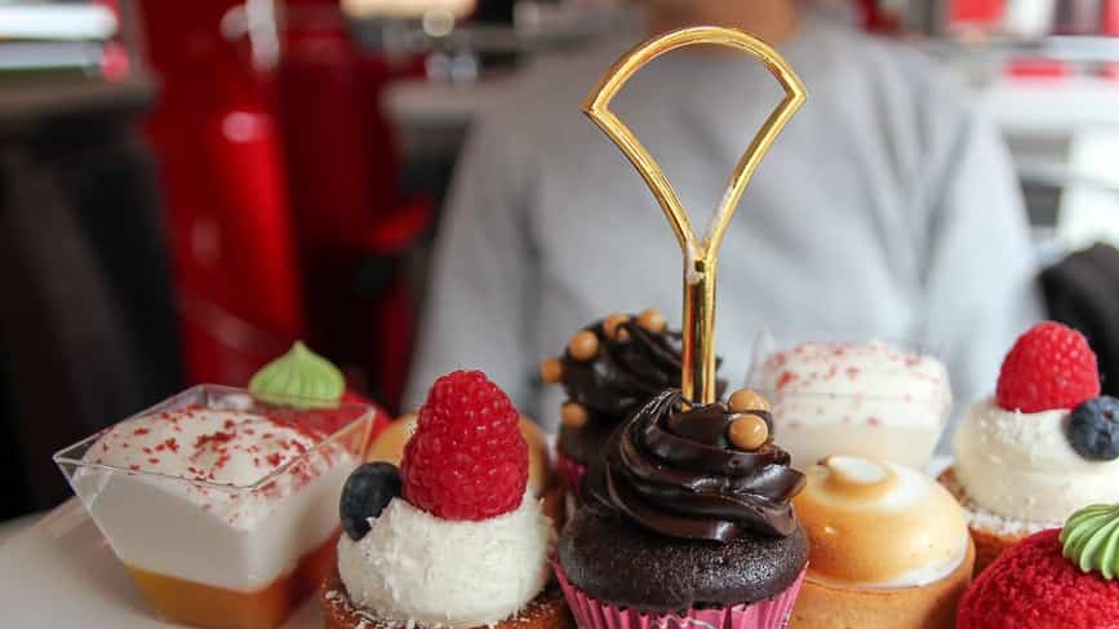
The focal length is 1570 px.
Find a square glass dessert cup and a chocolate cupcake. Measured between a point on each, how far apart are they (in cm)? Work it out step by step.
Square glass dessert cup: pixel (221, 501), depth ≈ 30.7 cm
Chocolate cupcake: pixel (685, 553), depth ≈ 29.0 cm
Offset in the image plane ≈ 9.1 cm
Depth offset = 30.7 − 29.0 = 1.7 cm
Straight-line distance = √(offset in the image plane² + depth offset²) = √(9.1² + 1.7²) = 9.3 cm
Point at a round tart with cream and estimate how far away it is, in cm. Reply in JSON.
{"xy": [445, 565], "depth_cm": 29.8}
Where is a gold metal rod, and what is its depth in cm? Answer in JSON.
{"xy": [670, 199], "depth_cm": 28.4}
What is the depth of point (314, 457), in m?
0.325
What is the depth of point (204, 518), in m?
0.308
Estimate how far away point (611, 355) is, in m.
0.349
